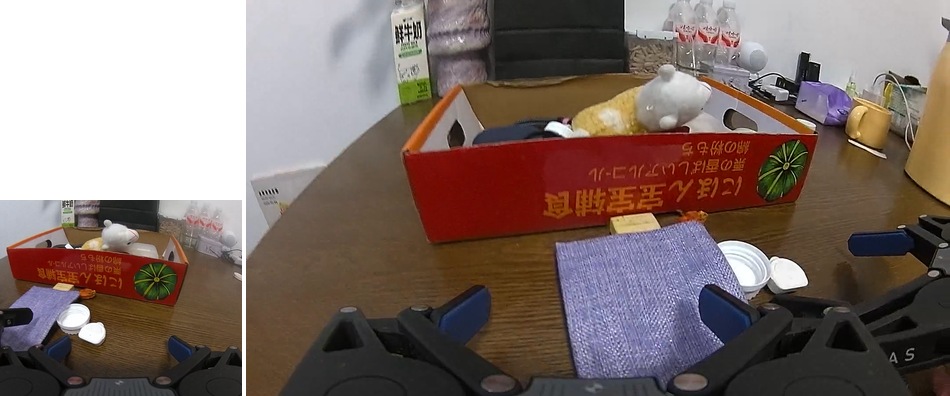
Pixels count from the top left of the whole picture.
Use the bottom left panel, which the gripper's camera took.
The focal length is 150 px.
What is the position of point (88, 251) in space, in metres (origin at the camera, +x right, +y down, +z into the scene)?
(-0.044, -0.064, 0.197)

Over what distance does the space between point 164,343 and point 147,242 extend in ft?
1.00

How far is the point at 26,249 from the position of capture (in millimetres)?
214

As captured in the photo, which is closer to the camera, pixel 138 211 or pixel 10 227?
pixel 138 211

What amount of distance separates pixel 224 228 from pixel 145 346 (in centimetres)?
73.0

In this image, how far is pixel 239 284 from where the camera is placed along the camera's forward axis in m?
0.33

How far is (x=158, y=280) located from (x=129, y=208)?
50.2 centimetres

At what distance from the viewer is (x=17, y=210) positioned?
0.80 meters

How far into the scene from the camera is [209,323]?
0.643 feet

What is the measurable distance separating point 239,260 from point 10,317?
0.75 meters

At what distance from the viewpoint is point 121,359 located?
146mm

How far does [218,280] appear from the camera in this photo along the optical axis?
0.33 metres

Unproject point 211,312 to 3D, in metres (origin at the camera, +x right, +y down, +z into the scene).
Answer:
(0.152, 0.023, 0.218)

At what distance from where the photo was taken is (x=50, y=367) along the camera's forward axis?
63mm

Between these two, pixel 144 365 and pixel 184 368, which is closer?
pixel 184 368

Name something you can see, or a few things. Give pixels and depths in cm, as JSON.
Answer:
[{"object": "wooden block", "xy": [63, 286], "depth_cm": 22.8}, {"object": "small white lidded case", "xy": [92, 334], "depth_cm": 15.5}, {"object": "orange trinket", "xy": [87, 294], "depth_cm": 21.9}, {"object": "white cap", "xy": [73, 317], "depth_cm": 17.2}]

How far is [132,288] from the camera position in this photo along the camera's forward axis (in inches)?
8.60
